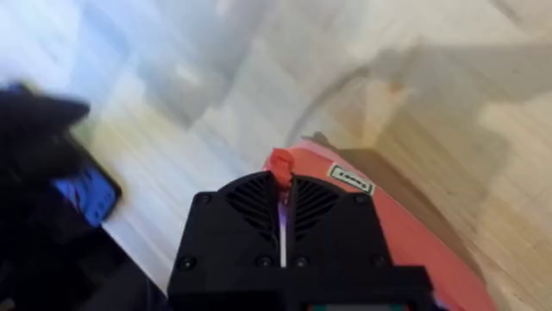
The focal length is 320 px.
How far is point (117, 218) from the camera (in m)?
0.401
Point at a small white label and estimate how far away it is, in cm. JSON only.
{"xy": [346, 176], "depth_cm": 23.5}
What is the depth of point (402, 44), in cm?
24.5
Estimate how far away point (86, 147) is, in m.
0.389
